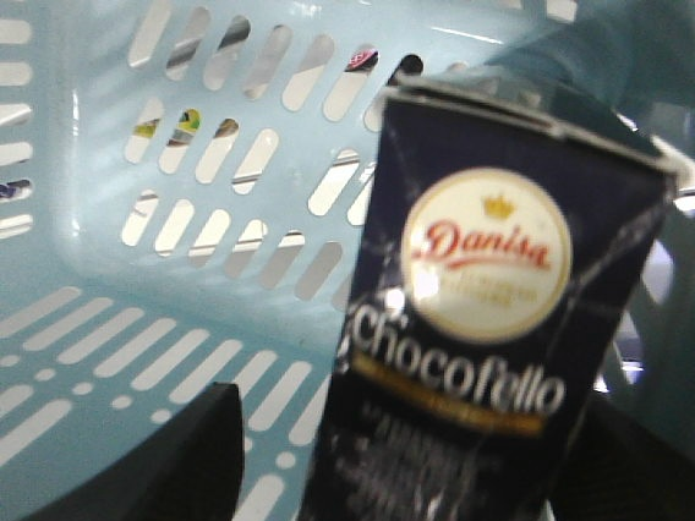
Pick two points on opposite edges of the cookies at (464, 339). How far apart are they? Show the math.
Real span ≈ 3.8 cm
Endpoints: (345, 314), (598, 368)
Apparent span = √((598 − 345)² + (368 − 314)²) = 259 px
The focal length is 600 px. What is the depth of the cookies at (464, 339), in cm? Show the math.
Depth = focal length × real span ÷ apparent span = 600 × 3.8 ÷ 259 = 8.8 cm
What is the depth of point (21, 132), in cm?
25.3
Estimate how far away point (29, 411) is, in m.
0.21
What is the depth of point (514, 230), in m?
0.08
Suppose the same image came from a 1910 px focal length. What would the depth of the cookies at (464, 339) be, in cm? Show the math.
Depth = focal length × real span ÷ apparent span = 1910 × 3.8 ÷ 259 = 28.0 cm
